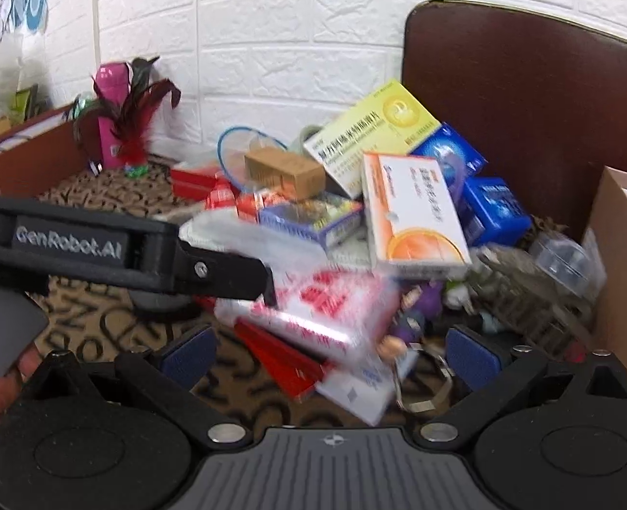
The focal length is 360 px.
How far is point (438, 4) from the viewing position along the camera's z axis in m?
0.29

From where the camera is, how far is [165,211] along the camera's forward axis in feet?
1.47

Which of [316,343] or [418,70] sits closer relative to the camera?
[316,343]

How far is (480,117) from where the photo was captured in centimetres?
32.3

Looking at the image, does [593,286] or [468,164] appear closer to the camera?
[593,286]

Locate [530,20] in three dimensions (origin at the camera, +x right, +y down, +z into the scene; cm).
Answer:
(20.4, -22.2, 24.5)

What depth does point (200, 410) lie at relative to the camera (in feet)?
0.22

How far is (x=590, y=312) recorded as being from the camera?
0.21 metres

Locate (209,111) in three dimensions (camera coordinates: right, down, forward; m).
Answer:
(-0.168, -0.224, 0.527)

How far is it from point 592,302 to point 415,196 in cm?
17.2

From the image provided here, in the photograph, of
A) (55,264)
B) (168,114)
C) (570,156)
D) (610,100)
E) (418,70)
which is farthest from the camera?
(168,114)

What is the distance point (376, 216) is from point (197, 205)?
0.750 ft

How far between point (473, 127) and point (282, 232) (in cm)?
22.8

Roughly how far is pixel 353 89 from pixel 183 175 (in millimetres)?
247

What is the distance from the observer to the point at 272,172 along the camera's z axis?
0.30 m

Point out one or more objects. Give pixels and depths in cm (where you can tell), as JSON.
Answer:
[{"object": "white-orange medicine box", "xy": [414, 213], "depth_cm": 25.4}, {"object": "yellow-green box", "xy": [372, 130], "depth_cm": 31.8}, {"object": "red-and-white plastic packet", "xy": [323, 309], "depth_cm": 21.8}, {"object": "pink bottle", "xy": [108, 143]}]

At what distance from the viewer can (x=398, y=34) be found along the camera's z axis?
0.34m

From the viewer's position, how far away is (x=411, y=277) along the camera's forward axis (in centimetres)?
24.0
